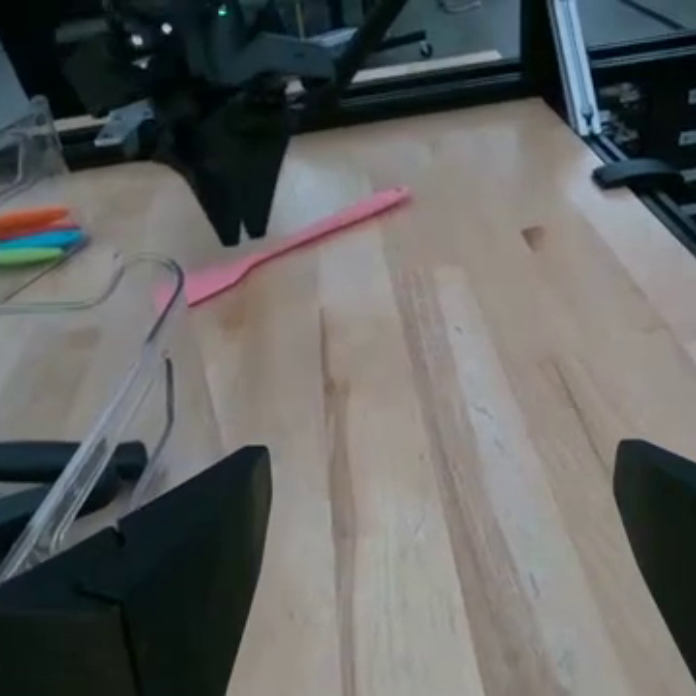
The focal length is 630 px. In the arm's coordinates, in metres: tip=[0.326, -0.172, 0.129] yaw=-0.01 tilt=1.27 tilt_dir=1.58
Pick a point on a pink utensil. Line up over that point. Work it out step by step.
Pink utensil: pixel (211, 279)
Where the gripper would land: below the image
Error right in the image ~ -0.131 m
Error up in the image ~ 0.290 m
Image right, in the arm's axes = (cos(yaw), sin(yaw)) = (cos(-0.01), sin(-0.01)) = (1.000, -0.010)
Image up, in the arm's axes = (-sin(yaw), cos(yaw)) = (0.010, 1.000)
Move = error right * image right + error up * image up = -0.131 * (1.000, -0.010) + 0.290 * (0.010, 1.000) = (-0.128, 0.291) m
Target = tip + move = (0.326, -0.172) + (-0.128, 0.291) = (0.198, 0.119) m
Distance to move = sqrt((-0.128)**2 + 0.291**2) = 0.318 m
Lined up already (within 0.02 m)? 0.318 >= 0.02, so no
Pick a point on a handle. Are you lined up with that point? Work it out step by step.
Handle: pixel (14, 463)
Where the gripper would land: below the image
Error right in the image ~ -0.176 m
Error up in the image ~ 0.110 m
Image right, in the arm's axes = (cos(yaw), sin(yaw)) = (cos(-0.01), sin(-0.01)) = (1.000, -0.010)
Image up, in the arm's axes = (-sin(yaw), cos(yaw)) = (0.010, 1.000)
Move = error right * image right + error up * image up = -0.176 * (1.000, -0.010) + 0.110 * (0.010, 1.000) = (-0.175, 0.112) m
Target = tip + move = (0.326, -0.172) + (-0.175, 0.112) = (0.151, -0.060) m
Distance to move = sqrt((-0.175)**2 + 0.112**2) = 0.208 m
Lined up (within 0.02 m)? 0.208 >= 0.02, so no
